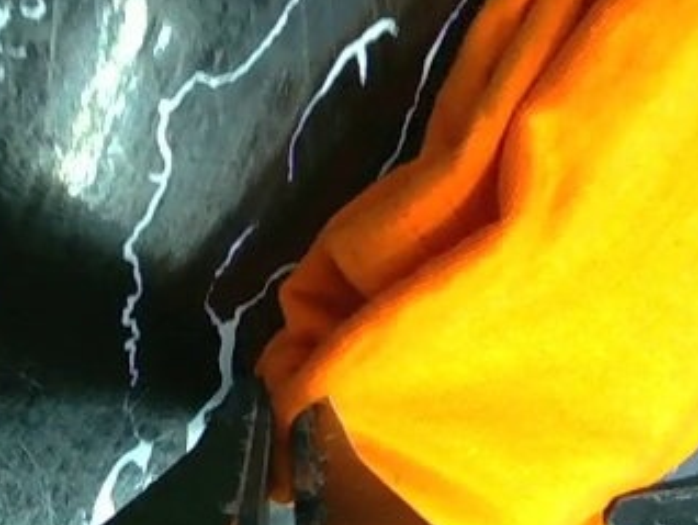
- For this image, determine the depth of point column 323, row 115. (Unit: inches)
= 5.1
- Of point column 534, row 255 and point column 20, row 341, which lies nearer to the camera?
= point column 20, row 341
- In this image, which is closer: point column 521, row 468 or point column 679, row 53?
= point column 679, row 53
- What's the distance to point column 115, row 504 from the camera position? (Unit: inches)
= 5.5
